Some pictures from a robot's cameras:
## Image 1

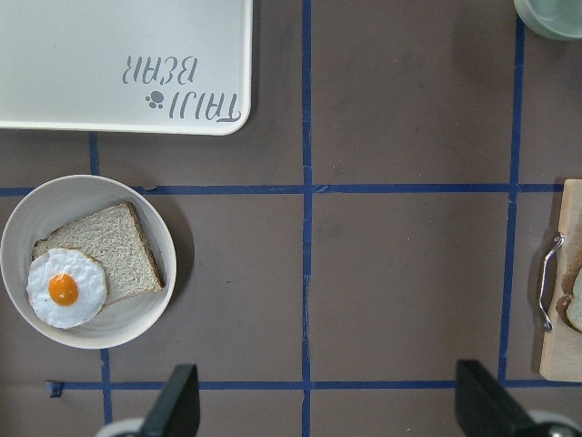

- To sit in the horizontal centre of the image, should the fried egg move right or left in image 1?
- Right
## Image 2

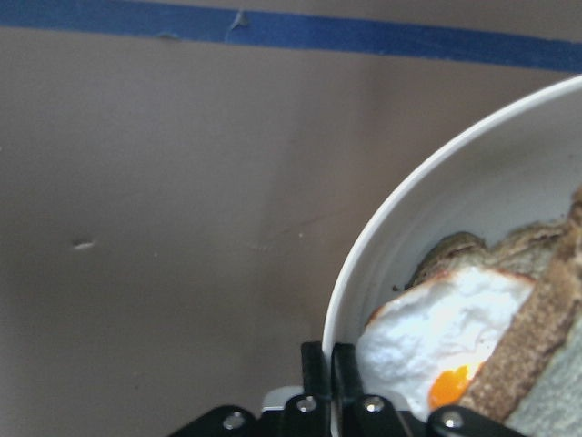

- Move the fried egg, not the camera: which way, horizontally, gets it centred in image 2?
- Left
